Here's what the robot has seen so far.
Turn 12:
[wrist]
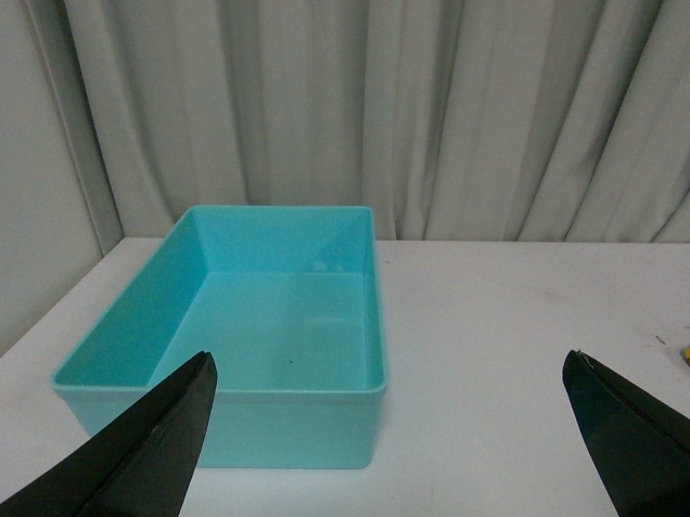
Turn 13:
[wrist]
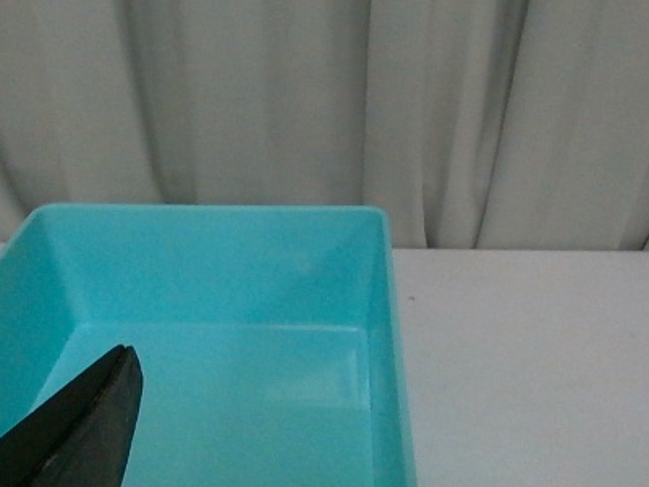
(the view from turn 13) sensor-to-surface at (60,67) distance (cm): 47.0
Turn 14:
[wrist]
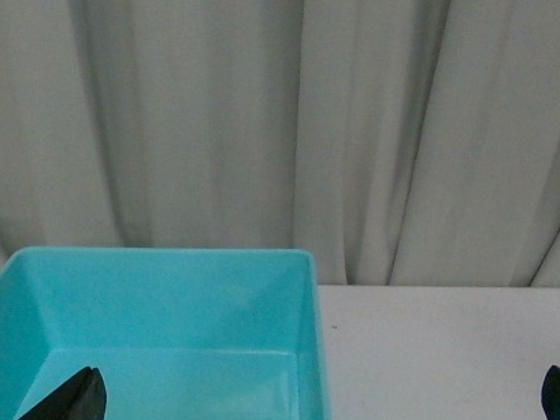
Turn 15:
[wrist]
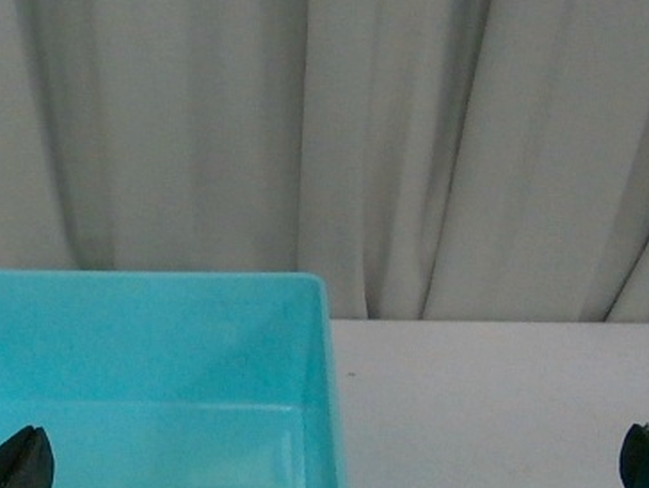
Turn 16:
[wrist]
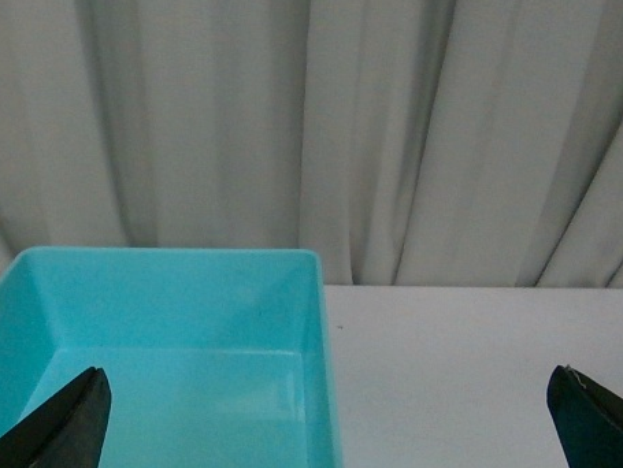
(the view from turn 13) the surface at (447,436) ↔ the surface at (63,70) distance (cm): 37.3
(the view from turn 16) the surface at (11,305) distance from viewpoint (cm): 40.3
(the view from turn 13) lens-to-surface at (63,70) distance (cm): 47.2
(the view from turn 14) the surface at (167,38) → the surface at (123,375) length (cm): 27.9
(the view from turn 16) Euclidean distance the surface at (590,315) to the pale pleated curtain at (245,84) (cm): 41.4
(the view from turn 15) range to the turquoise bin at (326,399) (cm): 34.3
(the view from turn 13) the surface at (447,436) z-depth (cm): 41.5
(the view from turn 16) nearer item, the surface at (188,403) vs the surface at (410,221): surface at (188,403)
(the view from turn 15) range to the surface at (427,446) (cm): 46.7
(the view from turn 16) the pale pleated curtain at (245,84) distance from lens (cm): 46.5
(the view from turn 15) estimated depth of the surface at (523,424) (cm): 49.3
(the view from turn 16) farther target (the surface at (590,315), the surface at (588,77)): surface at (590,315)
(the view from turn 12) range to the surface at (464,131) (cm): 57.5
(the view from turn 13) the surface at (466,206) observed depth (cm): 56.1
